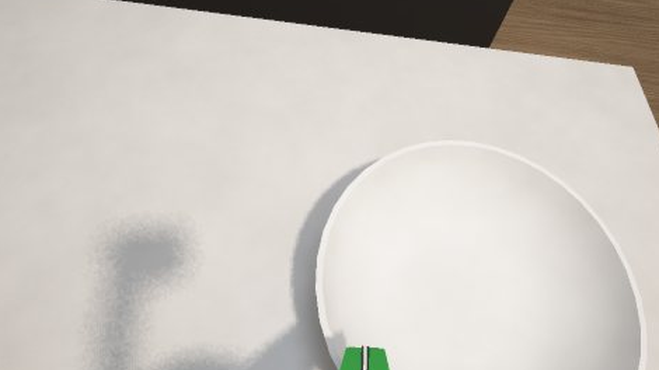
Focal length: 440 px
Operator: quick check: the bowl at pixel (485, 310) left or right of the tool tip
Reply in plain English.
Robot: Easy: right.
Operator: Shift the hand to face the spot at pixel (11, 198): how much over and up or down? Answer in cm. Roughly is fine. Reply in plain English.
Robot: Translate 20 centimeters to the left and 4 centimeters up.
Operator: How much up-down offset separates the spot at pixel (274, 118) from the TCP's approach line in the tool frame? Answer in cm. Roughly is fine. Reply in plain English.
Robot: About 7 centimeters up.
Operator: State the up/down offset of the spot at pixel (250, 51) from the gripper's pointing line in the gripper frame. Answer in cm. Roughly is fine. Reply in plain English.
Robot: Approximately 12 centimeters up.
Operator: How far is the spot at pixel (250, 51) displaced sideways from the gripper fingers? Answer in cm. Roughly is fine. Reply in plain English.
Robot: Just about 9 centimeters to the left.
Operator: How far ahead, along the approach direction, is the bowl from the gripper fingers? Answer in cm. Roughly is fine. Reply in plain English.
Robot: 8 centimeters or so.
